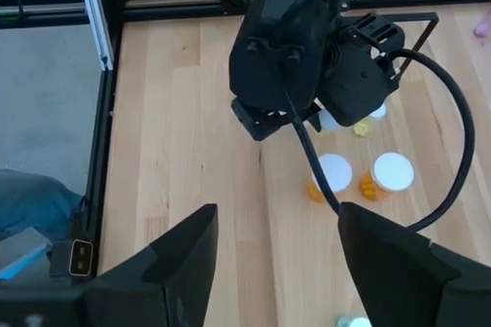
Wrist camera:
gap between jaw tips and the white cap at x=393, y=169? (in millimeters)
289 mm

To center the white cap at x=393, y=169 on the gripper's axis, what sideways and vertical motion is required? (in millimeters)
right by 151 mm and down by 76 mm

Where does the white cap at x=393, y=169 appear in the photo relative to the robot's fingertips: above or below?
above

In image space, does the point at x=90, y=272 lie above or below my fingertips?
below

